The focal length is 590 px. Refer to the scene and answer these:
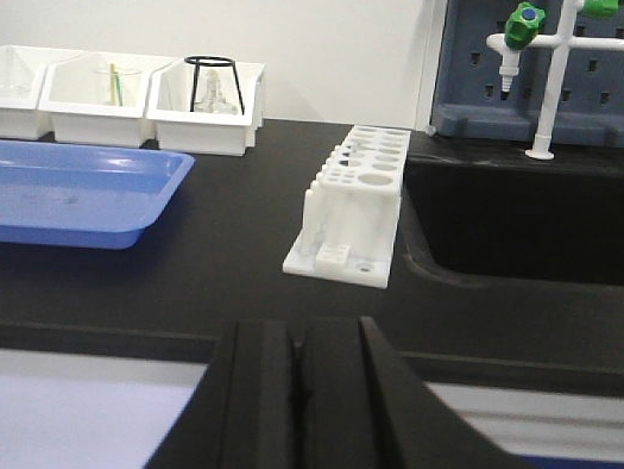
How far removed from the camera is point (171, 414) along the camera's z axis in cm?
46.9

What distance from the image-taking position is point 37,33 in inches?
42.50

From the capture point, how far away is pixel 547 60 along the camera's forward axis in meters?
1.037

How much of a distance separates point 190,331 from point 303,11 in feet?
2.512

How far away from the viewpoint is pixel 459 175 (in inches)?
36.74

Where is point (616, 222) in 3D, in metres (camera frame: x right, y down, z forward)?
(0.481, -0.021, 0.950)

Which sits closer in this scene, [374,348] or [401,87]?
[374,348]

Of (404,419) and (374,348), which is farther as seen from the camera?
(374,348)

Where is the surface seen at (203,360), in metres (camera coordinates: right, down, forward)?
(-0.083, 0.097, 0.457)

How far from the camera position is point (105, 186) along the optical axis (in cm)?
72.0

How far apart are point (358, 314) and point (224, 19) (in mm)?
756

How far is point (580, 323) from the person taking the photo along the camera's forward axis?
50.7 cm

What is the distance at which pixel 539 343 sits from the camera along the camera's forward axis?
47.3 cm

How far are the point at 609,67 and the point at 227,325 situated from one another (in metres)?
0.900

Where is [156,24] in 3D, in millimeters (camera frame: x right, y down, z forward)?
(-287, -388, 1066)

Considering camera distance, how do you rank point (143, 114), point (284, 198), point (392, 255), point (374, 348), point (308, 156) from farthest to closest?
1. point (308, 156)
2. point (143, 114)
3. point (284, 198)
4. point (392, 255)
5. point (374, 348)

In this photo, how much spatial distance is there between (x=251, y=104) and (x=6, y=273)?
1.453 ft

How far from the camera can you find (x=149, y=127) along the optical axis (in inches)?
35.12

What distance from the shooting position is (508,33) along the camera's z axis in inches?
29.46

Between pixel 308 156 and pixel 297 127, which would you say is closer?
pixel 308 156

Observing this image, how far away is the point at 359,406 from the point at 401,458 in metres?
0.018

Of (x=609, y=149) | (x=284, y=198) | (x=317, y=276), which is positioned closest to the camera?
(x=317, y=276)

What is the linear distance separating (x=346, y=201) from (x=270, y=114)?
638mm
